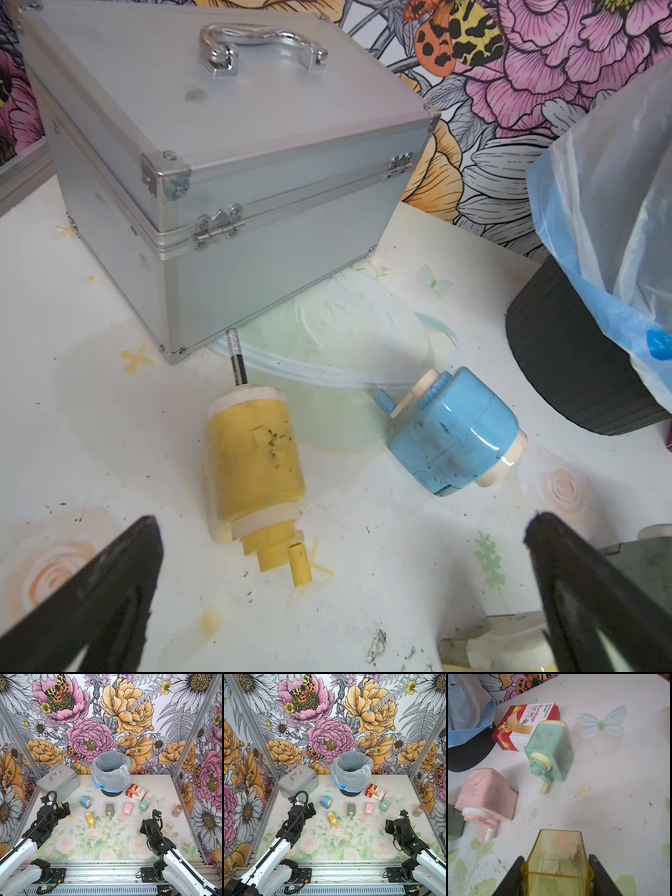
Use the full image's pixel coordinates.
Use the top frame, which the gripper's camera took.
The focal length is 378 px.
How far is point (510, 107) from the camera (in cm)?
43.5
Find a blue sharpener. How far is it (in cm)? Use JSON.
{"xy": [451, 433], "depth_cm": 25.5}
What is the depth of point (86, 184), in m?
0.247
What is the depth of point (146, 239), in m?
0.206
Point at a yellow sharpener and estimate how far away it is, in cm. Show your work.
Position in the image: (252, 459)
Edges: (204, 462), (299, 455)
Apparent size = √((299 - 204)² + (462 - 455)²) = 95 px
True size ≈ 5.1 cm
Depth = focal length · true size / apparent size = 378 · 5.1 / 95 = 20.3 cm
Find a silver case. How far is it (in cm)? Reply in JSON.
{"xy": [220, 175], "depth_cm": 19.5}
